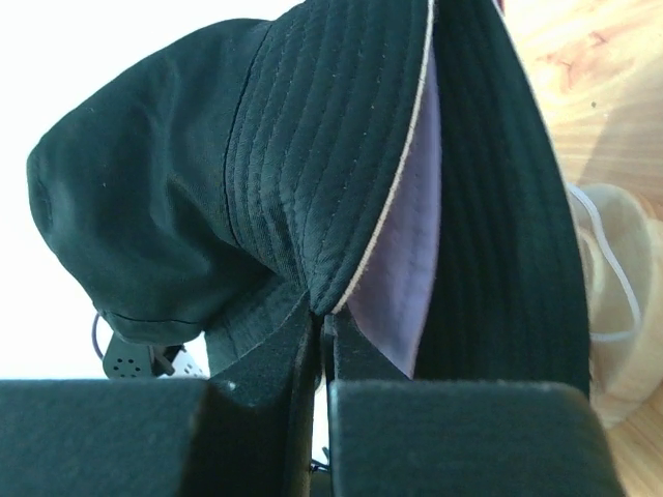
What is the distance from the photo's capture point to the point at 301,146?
0.137 m

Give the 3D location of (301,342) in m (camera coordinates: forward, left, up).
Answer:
(0.099, 0.006, -0.021)

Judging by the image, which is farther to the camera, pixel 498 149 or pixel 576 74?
pixel 576 74

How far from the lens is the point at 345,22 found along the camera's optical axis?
0.138m

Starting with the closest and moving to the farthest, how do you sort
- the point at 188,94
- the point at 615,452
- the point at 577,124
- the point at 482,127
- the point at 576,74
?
the point at 482,127 → the point at 188,94 → the point at 615,452 → the point at 577,124 → the point at 576,74

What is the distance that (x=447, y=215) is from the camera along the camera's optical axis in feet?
0.426

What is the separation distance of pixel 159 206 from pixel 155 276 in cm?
2.9

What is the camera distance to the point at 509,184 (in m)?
0.123

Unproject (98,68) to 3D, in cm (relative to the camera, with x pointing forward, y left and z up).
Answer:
(82.2, 42.7, 33.1)

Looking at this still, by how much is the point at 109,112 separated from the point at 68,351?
947 mm

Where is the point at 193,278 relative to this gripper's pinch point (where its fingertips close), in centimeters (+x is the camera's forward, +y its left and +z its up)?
(3.6, 5.5, 0.6)

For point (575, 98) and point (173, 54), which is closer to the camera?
point (173, 54)

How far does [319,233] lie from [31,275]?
996 millimetres

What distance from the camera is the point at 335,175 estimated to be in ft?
0.420

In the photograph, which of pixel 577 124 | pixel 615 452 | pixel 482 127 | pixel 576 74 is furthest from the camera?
pixel 576 74

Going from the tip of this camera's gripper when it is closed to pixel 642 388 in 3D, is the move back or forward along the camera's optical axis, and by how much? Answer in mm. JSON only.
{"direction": "forward", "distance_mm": 59}

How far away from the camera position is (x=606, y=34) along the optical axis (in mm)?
352

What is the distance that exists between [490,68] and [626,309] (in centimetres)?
15.8

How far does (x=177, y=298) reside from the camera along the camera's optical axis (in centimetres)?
19.2

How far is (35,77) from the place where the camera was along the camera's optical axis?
823mm

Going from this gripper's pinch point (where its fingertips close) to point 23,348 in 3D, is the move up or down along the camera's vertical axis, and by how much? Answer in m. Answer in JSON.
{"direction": "down", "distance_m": 0.193}

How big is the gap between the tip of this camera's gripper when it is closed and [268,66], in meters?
0.085

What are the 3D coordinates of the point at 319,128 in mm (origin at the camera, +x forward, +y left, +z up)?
(135, 3, 36)

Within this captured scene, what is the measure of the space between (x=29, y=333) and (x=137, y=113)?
3.198ft

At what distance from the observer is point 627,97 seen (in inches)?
11.85

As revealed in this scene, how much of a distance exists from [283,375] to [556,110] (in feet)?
1.342

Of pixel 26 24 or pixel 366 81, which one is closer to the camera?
pixel 366 81
